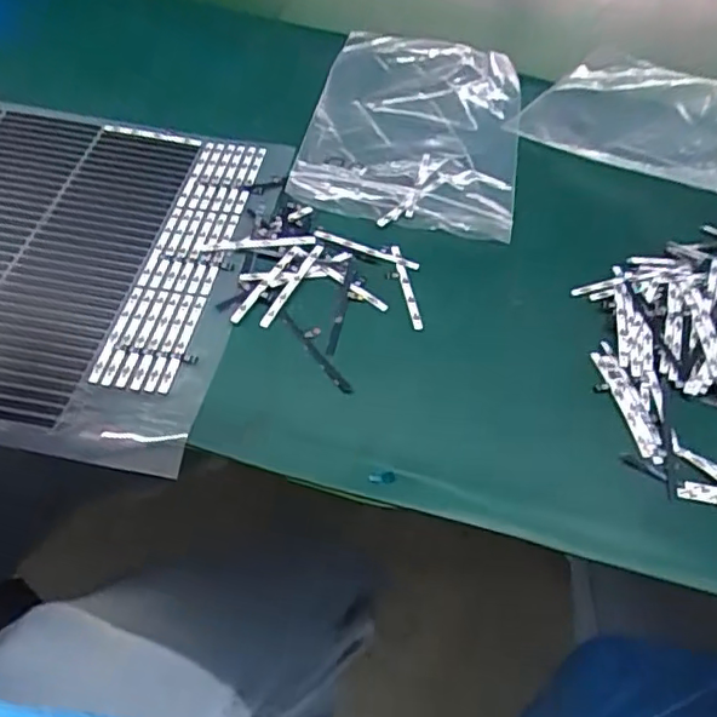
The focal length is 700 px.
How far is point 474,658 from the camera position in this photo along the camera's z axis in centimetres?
89.6

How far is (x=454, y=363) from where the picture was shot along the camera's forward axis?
13.56 inches

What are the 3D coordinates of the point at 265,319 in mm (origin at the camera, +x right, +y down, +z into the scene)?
(-45, -19, 343)

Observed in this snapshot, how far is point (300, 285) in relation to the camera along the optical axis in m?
0.359

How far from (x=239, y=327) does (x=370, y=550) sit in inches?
26.85

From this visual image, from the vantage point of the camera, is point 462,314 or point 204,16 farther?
point 204,16

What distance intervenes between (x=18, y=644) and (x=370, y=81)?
413mm

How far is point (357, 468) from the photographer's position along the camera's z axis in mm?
297

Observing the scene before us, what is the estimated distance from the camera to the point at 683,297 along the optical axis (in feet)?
1.197

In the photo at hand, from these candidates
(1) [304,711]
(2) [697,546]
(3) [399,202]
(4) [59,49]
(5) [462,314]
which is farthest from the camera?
(4) [59,49]

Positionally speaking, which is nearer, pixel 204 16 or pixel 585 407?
pixel 585 407

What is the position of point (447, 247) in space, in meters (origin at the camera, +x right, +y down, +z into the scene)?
(0.049, -0.061, 0.390)

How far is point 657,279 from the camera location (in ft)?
1.228

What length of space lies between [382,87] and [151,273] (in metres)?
0.214

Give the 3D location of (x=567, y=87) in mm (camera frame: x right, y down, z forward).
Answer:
(145, -187, 487)

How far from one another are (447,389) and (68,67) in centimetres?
53.1

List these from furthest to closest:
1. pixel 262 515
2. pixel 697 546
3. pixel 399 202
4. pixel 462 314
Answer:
pixel 262 515, pixel 399 202, pixel 462 314, pixel 697 546

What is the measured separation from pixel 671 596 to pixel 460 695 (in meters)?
0.498

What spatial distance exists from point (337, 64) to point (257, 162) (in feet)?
0.404

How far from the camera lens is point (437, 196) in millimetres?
403

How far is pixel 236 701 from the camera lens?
0.444 m

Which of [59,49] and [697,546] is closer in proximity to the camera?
[697,546]

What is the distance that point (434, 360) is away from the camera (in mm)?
342
